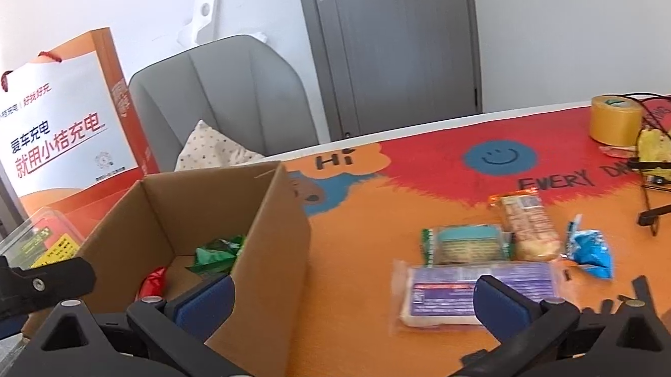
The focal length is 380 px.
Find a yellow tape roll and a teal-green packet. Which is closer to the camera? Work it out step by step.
Yellow tape roll: at (616, 119), depth ≈ 39.2 cm
Teal-green packet: at (465, 245), depth ≈ 29.1 cm
Compare the depths: 29.1 < 39.2
Answer: teal-green packet
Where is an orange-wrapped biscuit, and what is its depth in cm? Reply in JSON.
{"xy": [528, 225], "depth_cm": 29.2}
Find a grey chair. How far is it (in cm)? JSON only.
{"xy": [225, 96], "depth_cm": 91.7}
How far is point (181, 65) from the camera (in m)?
0.870
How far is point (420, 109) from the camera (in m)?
2.018
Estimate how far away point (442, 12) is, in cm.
174.8
